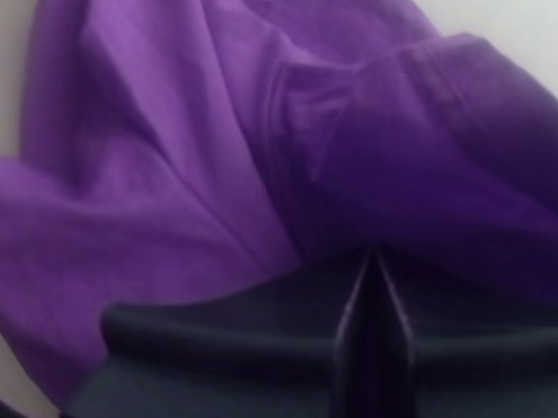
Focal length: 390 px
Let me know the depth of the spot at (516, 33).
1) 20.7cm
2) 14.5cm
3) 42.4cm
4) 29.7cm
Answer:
2) 14.5cm
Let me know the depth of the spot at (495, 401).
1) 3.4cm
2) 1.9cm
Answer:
1) 3.4cm
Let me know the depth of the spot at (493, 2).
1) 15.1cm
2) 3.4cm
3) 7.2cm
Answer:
1) 15.1cm
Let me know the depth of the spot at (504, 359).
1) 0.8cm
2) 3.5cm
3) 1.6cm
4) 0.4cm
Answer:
2) 3.5cm
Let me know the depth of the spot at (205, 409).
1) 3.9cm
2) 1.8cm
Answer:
1) 3.9cm
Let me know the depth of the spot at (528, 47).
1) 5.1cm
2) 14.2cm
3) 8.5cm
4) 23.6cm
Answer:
2) 14.2cm
